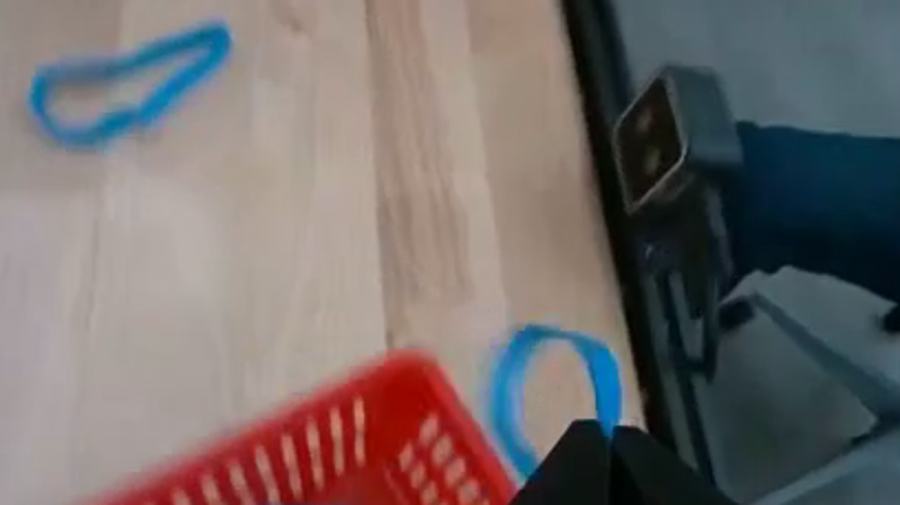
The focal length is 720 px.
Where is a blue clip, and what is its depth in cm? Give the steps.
Location: (95, 69)
Edges: (35, 116), (214, 69)
Apparent size = √((214 - 35)² + (116 - 69)²) = 185 px
Physical size ≈ 6.5 cm
Depth = focal length · physical size / apparent size = 720 · 6.5 / 185 = 25.3 cm
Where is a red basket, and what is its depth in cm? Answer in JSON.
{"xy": [376, 450], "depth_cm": 23.5}
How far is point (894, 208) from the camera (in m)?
0.724
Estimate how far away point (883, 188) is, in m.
0.728
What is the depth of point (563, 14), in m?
0.365
